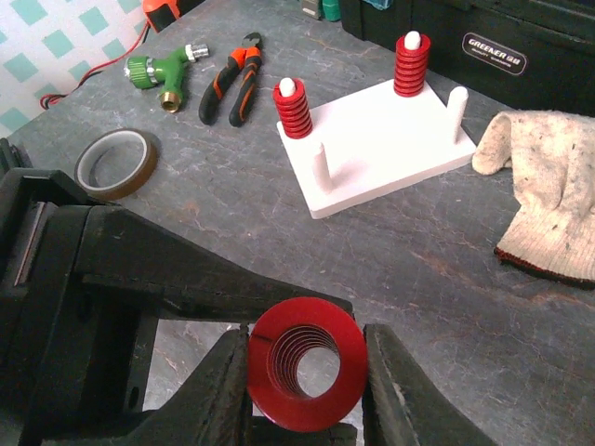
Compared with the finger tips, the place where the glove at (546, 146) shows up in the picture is higher.
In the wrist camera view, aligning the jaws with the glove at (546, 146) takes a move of 7.0 inches to the right and 0.2 inches up.
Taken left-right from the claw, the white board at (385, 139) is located 3.1 inches to the right.
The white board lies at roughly 13.3 inches from the camera.
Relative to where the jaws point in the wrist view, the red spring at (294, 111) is 0.5 inches up.
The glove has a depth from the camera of 10.2 inches.
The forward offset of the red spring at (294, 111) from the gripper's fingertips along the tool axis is 10.6 inches.
